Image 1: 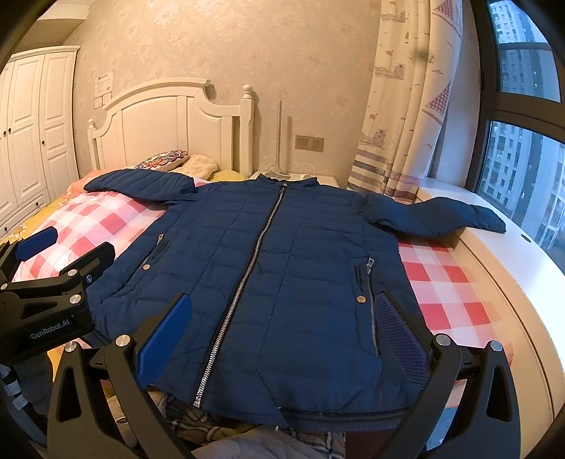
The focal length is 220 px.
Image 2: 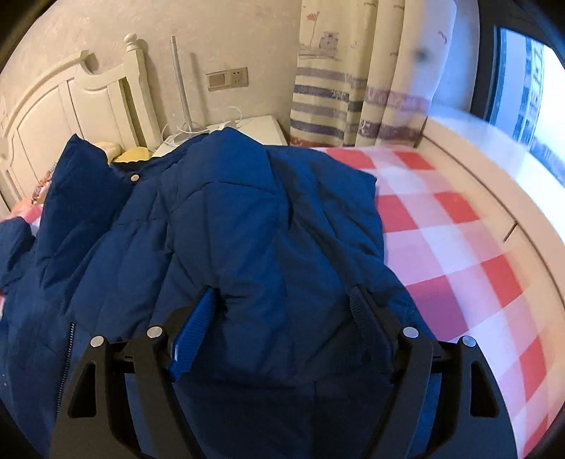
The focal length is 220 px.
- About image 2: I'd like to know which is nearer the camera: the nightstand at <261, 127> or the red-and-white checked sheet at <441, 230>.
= red-and-white checked sheet
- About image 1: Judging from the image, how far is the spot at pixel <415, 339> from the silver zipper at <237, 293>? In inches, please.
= 9.7
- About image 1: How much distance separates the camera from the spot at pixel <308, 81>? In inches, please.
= 41.4
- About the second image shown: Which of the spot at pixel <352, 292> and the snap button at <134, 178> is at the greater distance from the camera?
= snap button at <134, 178>
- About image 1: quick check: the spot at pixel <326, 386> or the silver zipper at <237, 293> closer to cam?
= spot at pixel <326, 386>
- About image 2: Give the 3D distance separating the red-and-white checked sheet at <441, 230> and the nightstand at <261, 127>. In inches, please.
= 29.2
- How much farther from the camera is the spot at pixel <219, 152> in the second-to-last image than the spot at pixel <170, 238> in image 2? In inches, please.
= 44.3
